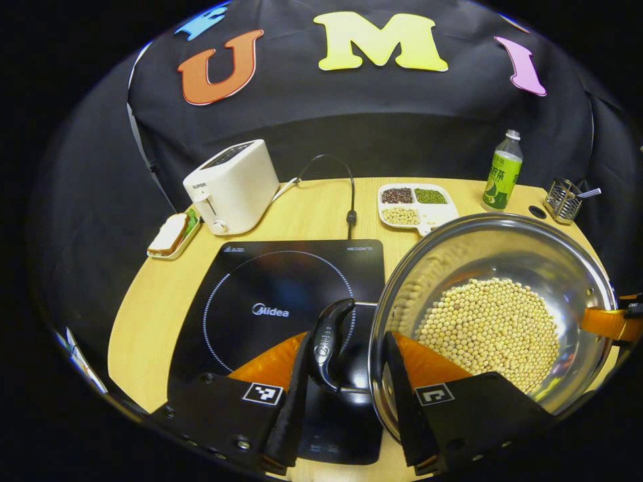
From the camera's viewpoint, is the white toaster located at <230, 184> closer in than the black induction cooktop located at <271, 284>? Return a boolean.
False

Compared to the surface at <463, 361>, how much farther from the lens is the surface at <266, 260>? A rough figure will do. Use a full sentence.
Along the optical axis, the surface at <266, 260> is offset behind the surface at <463, 361> by 178 mm.

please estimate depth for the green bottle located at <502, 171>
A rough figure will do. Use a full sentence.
The camera is separated from the green bottle located at <502, 171> by 271 mm.

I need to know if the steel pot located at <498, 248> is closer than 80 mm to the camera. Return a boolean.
False

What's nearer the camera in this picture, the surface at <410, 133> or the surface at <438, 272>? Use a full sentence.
Depth-wise, of the surface at <410, 133> and the surface at <438, 272>, the nearer is the surface at <438, 272>.

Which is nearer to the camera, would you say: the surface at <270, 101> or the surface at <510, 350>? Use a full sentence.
Between the surface at <510, 350> and the surface at <270, 101>, the nearer to the camera turns out to be the surface at <510, 350>.

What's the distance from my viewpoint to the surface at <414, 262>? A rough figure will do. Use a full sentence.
The photo places the surface at <414, 262> at a depth of 150 mm.

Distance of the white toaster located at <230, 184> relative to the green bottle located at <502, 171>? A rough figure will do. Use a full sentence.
The green bottle located at <502, 171> and the white toaster located at <230, 184> sit about 502 mm from each other.

